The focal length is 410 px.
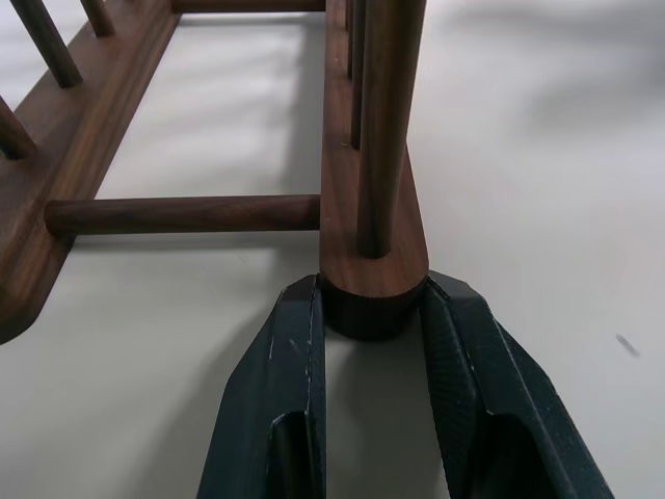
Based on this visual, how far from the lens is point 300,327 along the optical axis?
0.07 metres

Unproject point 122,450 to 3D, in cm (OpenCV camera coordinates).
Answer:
(-4.3, 4.0, 8.3)

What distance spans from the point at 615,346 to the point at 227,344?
0.09 m

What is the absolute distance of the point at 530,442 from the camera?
0.06 metres

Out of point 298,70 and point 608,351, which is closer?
point 608,351

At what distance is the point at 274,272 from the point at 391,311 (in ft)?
0.12

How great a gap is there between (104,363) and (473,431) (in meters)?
0.08

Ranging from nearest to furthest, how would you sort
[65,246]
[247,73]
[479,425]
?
1. [479,425]
2. [65,246]
3. [247,73]

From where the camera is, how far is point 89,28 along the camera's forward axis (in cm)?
17.4

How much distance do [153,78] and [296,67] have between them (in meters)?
0.06

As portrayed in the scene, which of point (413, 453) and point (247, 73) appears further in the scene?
point (247, 73)

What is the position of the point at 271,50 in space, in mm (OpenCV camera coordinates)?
(-28, -93, 188)

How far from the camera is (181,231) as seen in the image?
0.343 ft

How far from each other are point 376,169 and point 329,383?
49 millimetres

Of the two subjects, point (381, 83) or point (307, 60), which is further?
point (307, 60)

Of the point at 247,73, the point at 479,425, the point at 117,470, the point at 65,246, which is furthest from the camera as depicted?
the point at 247,73

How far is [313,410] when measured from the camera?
0.06 meters

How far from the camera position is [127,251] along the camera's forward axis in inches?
4.56

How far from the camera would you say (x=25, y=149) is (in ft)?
0.39

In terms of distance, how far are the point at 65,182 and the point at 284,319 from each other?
0.282 ft

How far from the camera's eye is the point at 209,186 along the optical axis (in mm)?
132

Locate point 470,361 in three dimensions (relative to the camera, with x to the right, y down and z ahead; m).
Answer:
(0.022, 0.017, 0.066)

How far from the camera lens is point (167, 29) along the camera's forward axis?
7.70 inches
